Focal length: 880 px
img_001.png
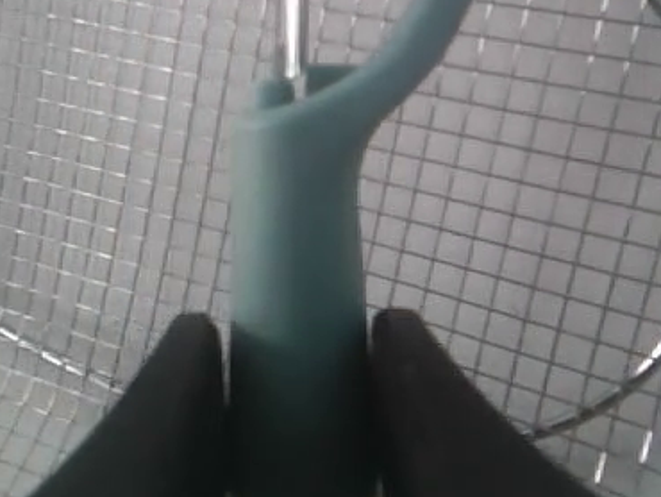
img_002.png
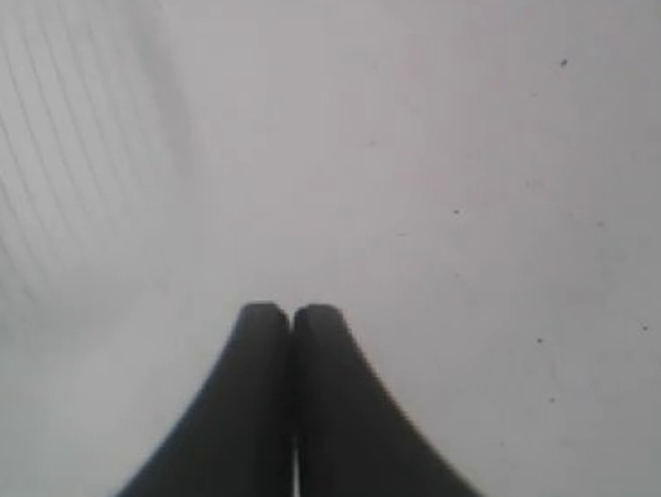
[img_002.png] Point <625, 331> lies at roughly 23.8 cm from the camera.
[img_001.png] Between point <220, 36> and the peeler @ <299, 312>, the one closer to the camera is the peeler @ <299, 312>.
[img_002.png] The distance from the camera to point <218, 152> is 23.8 cm.
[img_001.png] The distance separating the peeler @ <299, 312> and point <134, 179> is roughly 10.2 cm.
